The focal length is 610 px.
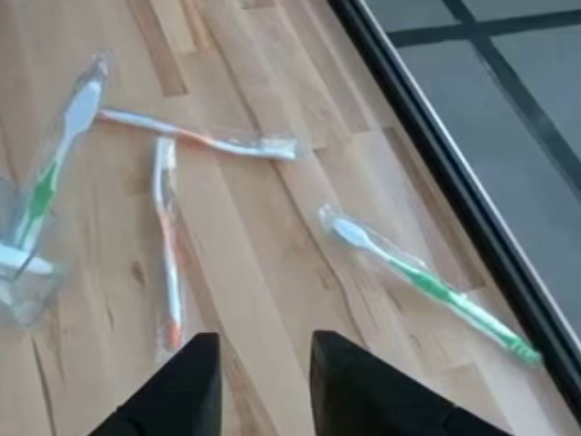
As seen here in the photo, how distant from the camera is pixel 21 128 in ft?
1.62

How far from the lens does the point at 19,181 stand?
0.47 metres

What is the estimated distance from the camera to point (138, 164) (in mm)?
502

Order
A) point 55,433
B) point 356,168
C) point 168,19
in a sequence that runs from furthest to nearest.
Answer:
1. point 168,19
2. point 356,168
3. point 55,433

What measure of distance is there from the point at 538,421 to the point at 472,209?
176 mm

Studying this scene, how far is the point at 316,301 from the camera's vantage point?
1.541 ft

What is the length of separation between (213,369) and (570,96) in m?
2.17

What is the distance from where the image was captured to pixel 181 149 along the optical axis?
52.1 centimetres

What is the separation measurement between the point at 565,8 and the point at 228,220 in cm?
218.1

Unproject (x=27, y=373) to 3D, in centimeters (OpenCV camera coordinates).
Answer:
(-17.6, 10.4, 38.8)

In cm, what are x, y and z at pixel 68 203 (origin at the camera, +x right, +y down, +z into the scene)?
(-17.4, -1.1, 46.7)

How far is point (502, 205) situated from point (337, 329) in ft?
4.49

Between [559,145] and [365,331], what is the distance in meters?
1.64

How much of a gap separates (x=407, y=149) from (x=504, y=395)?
230 millimetres

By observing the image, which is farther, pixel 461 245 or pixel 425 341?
pixel 461 245

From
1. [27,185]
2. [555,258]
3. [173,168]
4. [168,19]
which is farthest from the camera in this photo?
[555,258]

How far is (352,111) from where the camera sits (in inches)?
23.19

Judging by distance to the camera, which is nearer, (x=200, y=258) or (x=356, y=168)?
(x=200, y=258)

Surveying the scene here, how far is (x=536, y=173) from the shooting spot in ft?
5.97

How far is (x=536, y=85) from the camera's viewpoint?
2.04 metres

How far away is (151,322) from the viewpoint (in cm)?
42.9

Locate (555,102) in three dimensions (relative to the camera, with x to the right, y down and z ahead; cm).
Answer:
(80.1, -34.9, 201.0)
